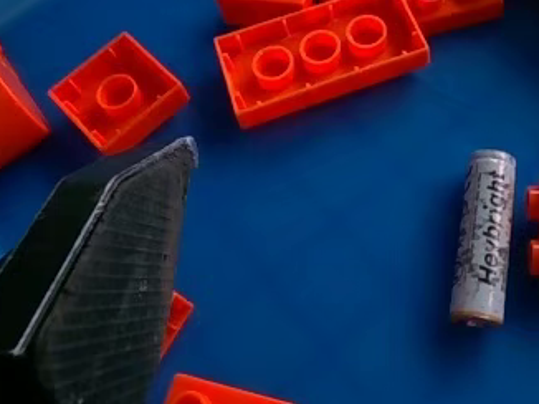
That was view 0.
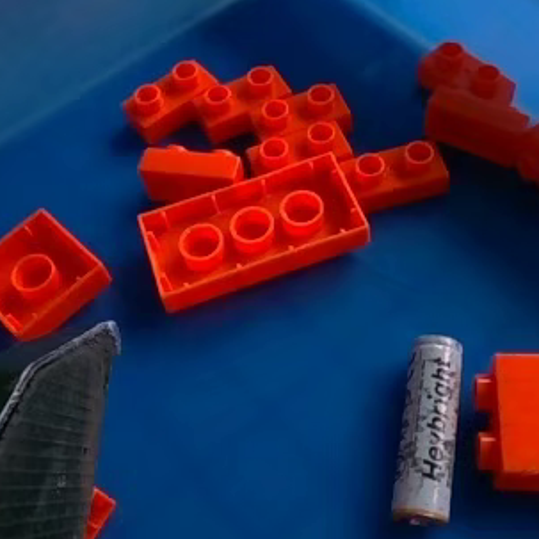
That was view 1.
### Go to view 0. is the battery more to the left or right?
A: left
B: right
B

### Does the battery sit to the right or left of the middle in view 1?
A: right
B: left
A

